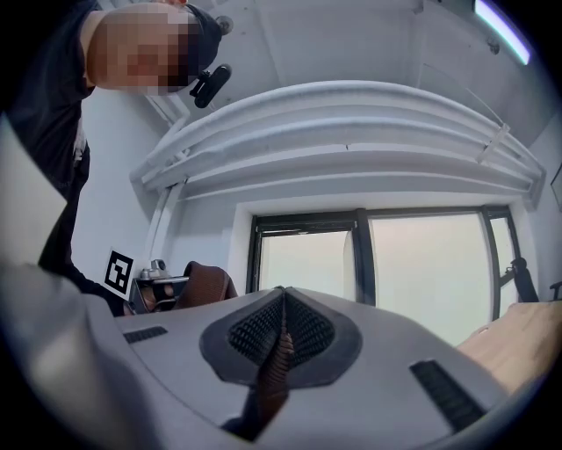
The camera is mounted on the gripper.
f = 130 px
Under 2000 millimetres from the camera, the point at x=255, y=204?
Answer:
Yes
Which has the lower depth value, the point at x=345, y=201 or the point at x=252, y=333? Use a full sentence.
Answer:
Of the point at x=345, y=201 and the point at x=252, y=333, nearest the camera position is the point at x=252, y=333.
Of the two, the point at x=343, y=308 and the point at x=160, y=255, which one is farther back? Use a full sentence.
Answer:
Between the point at x=343, y=308 and the point at x=160, y=255, the greater distance from the camera belongs to the point at x=160, y=255.
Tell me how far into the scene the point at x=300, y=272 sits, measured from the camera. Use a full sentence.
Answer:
The distance from the camera to the point at x=300, y=272 is 1019 millimetres.
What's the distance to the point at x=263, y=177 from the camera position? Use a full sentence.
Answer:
Along the camera's viewing axis, the point at x=263, y=177 is 995 millimetres out.
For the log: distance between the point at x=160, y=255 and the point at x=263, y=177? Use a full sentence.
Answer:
The estimated distance from the point at x=263, y=177 to the point at x=160, y=255 is 1047 millimetres.
